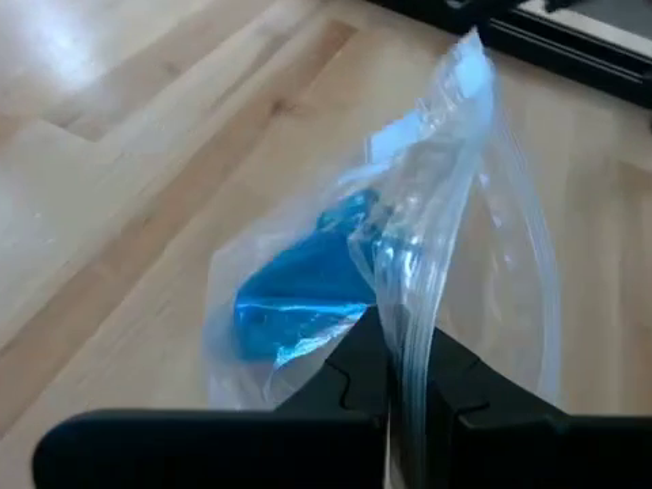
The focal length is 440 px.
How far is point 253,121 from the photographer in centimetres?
33.2

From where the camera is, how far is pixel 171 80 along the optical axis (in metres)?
0.344

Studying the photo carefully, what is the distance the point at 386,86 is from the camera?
1.272ft

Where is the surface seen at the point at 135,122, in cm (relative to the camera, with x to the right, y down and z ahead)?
(-13.3, -8.5, 31.0)

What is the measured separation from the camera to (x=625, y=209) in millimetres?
340

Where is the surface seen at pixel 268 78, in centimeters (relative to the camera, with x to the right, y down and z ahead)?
(-4.7, -13.8, 36.6)

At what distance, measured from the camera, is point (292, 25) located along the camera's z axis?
42.3 cm

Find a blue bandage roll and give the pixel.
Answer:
[304,294]

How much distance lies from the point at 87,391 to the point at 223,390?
61 mm

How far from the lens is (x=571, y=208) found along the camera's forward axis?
1.084ft

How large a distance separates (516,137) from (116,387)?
0.348 metres

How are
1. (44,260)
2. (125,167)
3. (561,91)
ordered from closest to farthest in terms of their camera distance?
1. (44,260)
2. (125,167)
3. (561,91)

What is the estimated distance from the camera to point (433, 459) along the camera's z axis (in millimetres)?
67

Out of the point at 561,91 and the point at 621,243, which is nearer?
the point at 621,243

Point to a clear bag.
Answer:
[448,272]

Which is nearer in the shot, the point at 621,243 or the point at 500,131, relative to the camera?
the point at 621,243

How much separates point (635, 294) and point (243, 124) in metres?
0.299

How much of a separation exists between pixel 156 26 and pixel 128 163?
0.169 meters

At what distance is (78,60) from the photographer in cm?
33.9
